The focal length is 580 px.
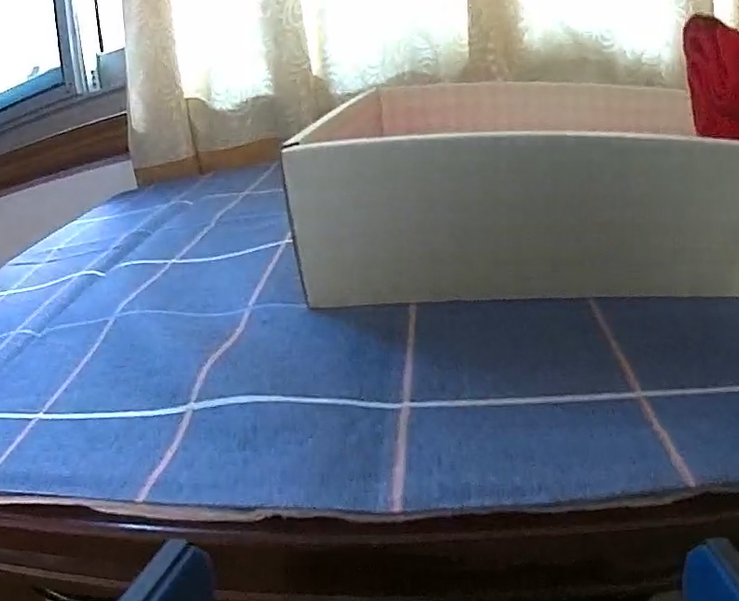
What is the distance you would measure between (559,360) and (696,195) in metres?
0.107

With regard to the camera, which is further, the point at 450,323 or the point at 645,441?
the point at 450,323

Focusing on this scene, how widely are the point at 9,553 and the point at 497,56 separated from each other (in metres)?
0.640

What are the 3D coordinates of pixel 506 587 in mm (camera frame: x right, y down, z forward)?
(45, 97, 172)

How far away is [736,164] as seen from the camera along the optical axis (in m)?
0.221

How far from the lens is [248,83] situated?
65.8cm

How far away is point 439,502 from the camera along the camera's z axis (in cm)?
15.9

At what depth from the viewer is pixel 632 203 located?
0.794 feet

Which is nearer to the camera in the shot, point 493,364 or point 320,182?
point 493,364

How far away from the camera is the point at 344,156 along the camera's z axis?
253 mm

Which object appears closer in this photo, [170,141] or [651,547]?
[651,547]

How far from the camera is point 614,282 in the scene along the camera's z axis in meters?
0.265

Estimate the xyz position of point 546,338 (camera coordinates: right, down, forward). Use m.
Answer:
(0.077, 0.016, 0.240)

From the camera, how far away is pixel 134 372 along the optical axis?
0.856ft

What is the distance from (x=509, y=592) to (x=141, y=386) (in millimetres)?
181

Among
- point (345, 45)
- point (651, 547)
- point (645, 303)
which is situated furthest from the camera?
point (345, 45)

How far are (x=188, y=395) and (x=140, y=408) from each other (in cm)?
2.3

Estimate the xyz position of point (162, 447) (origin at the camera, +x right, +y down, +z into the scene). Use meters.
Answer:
(-0.080, 0.053, 0.203)

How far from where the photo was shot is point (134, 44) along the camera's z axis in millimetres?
634

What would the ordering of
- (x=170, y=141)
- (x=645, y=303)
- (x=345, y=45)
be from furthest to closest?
(x=170, y=141), (x=345, y=45), (x=645, y=303)

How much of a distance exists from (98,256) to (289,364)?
29.5cm

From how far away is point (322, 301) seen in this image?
293mm

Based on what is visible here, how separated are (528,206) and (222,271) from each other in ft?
0.667
